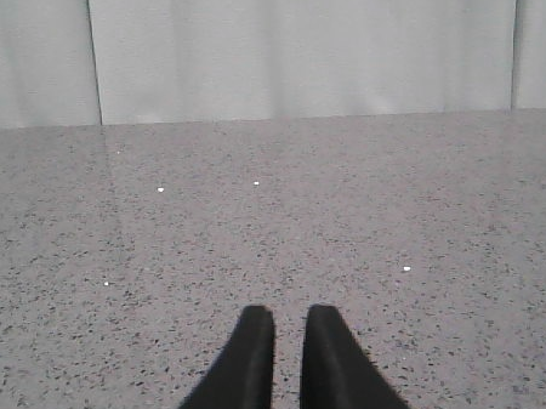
Input: In this picture, how far from the camera is the point at (x=4, y=242)? [centimetres] A rough figure will do. Say it as you would aloud.
Output: Thirty-nine centimetres.
Input: In this picture, how far from the camera is the point at (x=290, y=246)? [centimetres] A rough figure will do. Say it as you would aloud.
Output: Thirty-six centimetres.
Input: In this picture, how far from the camera is the point at (x=523, y=254)? [centimetres] A rough figure will do. Say it as you would aloud.
Output: Thirty-four centimetres.
Input: In this picture, how far from the camera is the point at (x=267, y=380)? [centimetres] A rough figure will do. Say it as you would aloud.
Output: Nine centimetres.
